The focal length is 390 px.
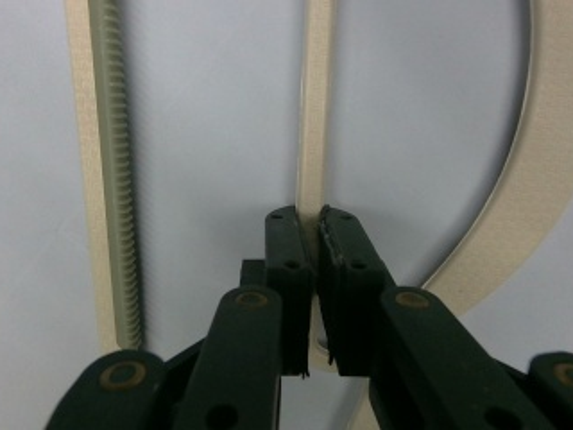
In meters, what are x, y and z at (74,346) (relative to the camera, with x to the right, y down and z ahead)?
(-0.066, 0.041, 0.119)

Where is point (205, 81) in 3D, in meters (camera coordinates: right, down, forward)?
(-0.020, -0.033, 0.096)

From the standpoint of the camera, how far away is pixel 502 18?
0.09 m

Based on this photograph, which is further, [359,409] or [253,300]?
[359,409]

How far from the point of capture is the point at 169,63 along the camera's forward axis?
9.5cm

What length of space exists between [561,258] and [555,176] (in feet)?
0.11

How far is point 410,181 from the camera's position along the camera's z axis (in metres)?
0.10

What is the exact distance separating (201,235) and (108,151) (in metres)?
0.03

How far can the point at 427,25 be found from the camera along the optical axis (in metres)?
0.09

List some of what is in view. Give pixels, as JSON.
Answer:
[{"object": "wooden clothes hanger", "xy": [316, 108]}]

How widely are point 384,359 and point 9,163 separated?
107 mm

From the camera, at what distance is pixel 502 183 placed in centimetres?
8.7

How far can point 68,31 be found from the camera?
8.3cm

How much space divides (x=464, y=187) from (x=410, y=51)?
37mm

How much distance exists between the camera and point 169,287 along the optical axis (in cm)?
11.2

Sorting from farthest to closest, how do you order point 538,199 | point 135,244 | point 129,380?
point 135,244 > point 538,199 > point 129,380

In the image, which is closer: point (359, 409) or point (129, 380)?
point (129, 380)

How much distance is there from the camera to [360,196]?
0.10 m
